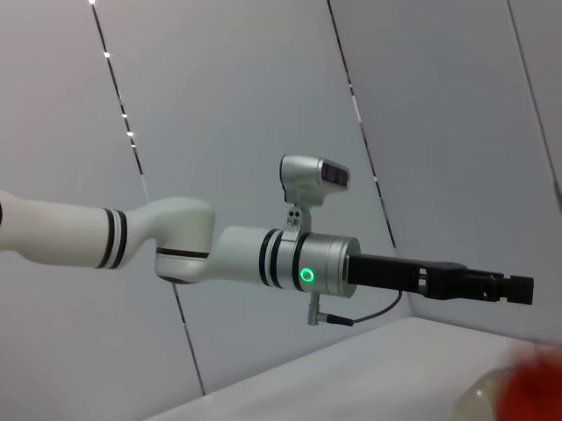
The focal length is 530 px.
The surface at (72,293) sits 83.4 cm from the camera.
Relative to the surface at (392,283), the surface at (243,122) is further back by 42.9 cm.
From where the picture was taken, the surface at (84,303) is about 83.9 cm away.
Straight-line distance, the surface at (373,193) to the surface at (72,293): 54.5 cm.
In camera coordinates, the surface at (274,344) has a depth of 93.1 cm.
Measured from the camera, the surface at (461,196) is 77.4 cm away.
